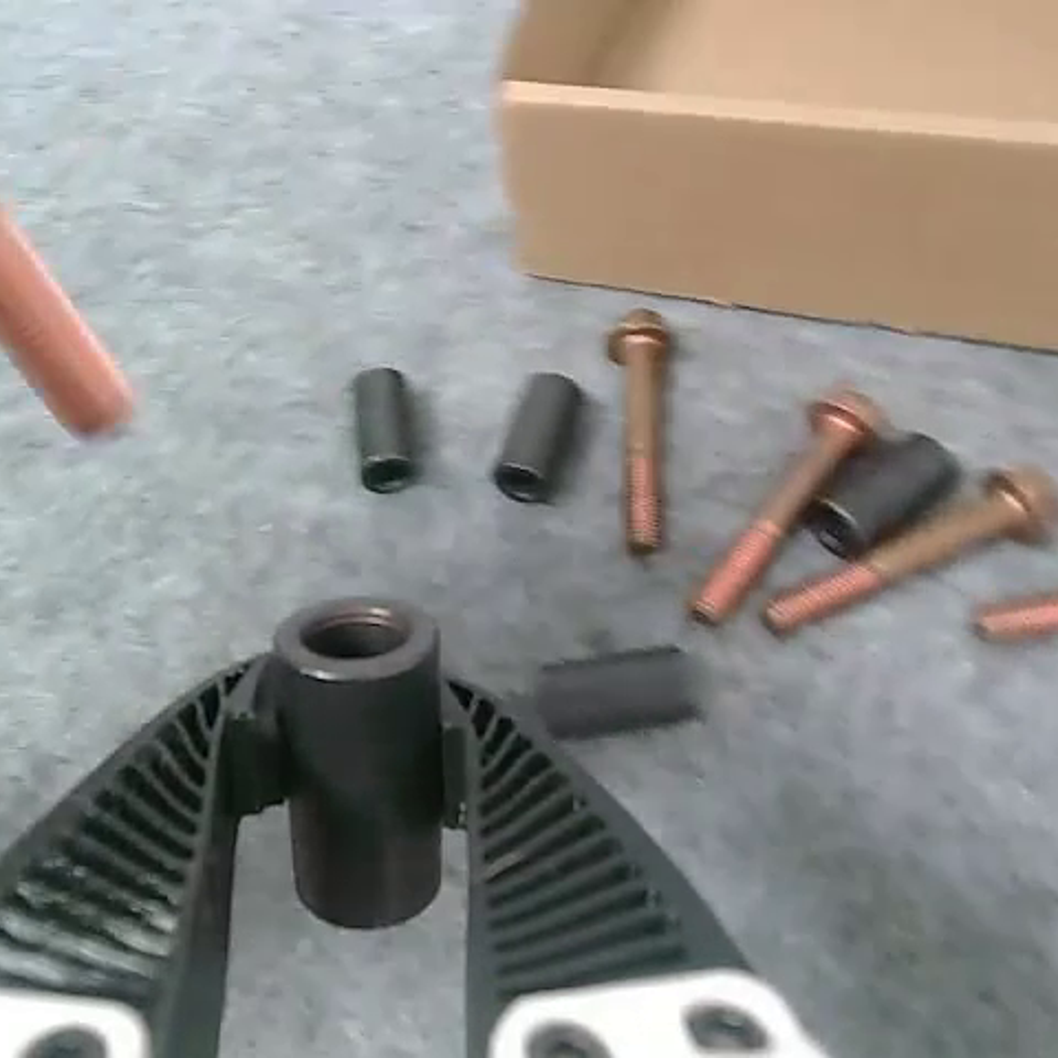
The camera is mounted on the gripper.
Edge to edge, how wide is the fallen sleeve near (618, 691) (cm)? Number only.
1.8
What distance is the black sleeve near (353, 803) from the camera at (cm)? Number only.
12.1
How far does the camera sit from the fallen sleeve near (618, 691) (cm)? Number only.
23.3
